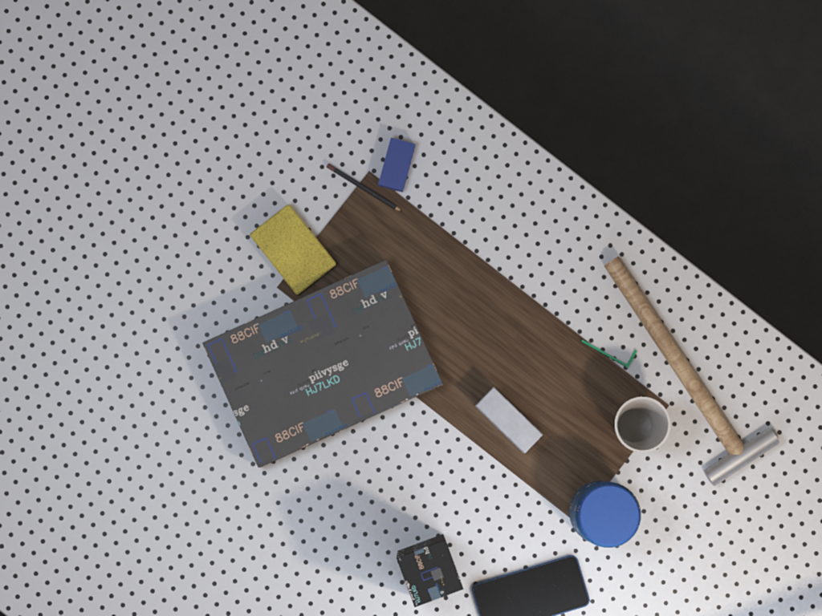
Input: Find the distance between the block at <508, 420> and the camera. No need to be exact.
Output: 10 ft.
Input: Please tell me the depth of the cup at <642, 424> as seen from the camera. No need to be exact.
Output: 10 ft.
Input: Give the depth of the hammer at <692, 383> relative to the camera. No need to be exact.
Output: 10 ft.
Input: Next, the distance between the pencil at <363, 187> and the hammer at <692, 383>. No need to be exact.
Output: 2 ft.
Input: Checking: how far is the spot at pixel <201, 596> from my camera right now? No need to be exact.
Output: 10 ft.
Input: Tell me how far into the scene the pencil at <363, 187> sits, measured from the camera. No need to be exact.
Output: 10 ft.
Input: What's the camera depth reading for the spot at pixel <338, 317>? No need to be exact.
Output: 10 ft.
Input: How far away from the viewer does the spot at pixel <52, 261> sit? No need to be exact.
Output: 10 ft.
